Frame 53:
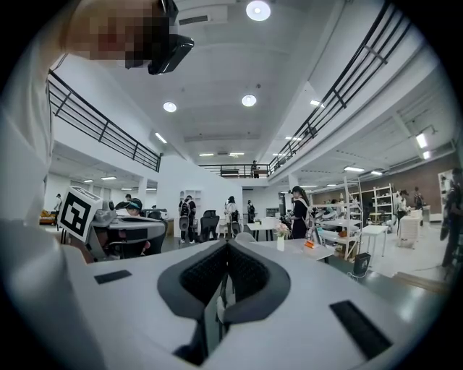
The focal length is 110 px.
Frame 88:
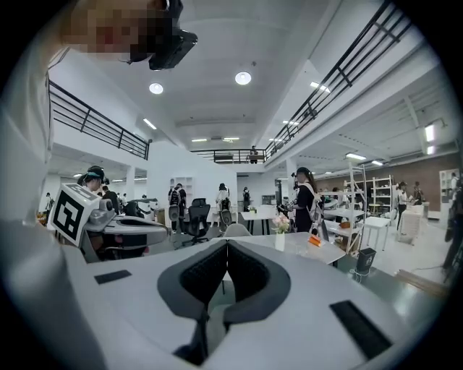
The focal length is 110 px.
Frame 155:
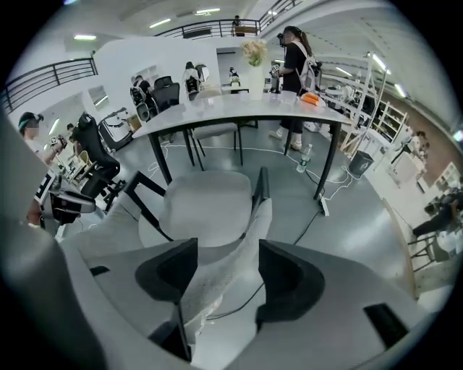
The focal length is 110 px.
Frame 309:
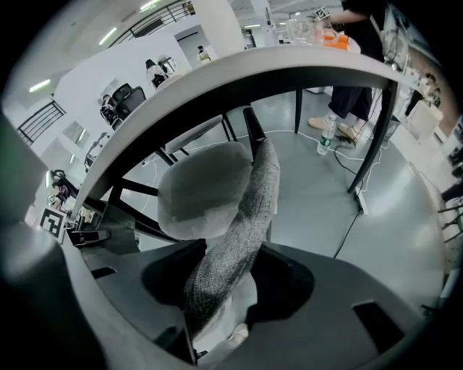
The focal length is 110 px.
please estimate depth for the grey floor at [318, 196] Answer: 59 centimeters.
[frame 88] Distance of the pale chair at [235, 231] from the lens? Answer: 145 centimeters.
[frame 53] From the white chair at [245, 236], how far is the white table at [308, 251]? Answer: 98 centimeters.
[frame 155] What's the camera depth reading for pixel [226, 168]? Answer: 122 centimeters.
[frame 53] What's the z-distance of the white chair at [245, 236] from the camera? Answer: 168 centimeters.
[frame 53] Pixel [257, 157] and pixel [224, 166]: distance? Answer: 318 centimeters.
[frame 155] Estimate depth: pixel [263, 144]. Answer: 149 centimeters.
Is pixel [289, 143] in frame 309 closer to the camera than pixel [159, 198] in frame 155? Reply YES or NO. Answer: YES.
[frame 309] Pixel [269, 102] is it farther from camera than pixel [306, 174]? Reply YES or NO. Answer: YES.
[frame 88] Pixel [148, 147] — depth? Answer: 416 centimeters.
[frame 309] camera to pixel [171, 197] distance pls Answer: 35 centimeters.
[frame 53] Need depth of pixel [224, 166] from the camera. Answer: 636 centimeters.
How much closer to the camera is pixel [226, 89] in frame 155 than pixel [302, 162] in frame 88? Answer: 316 centimeters.
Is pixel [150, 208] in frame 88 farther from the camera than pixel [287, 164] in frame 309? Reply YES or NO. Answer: YES.
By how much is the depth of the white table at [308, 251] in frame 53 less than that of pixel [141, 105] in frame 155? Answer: 85 centimeters.
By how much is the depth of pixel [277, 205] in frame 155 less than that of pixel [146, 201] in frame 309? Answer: 30 centimeters.
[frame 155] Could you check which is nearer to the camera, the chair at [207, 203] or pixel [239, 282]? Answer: The chair at [207, 203].
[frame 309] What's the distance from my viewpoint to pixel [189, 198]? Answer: 32 centimeters.
